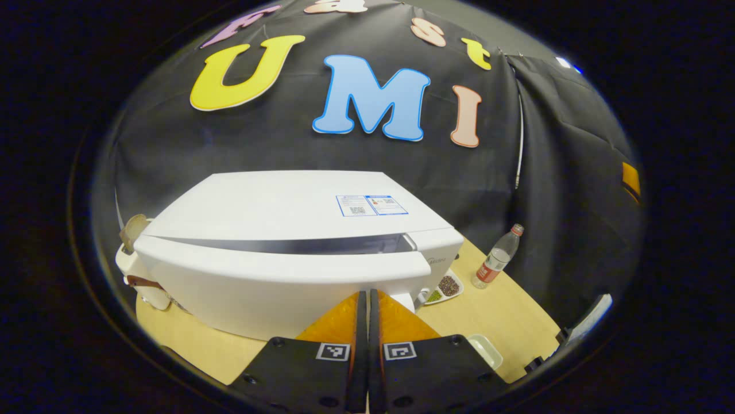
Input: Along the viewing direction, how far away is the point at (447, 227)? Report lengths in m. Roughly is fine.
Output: 0.22 m.
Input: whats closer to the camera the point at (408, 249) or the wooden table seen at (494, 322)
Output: The point at (408, 249).
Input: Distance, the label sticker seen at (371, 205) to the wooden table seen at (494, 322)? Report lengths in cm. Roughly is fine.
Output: 48 cm.
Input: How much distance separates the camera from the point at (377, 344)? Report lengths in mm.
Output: 69 mm.
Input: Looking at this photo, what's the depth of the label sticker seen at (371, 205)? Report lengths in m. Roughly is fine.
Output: 0.25 m.
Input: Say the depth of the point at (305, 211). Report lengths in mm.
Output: 213 mm.
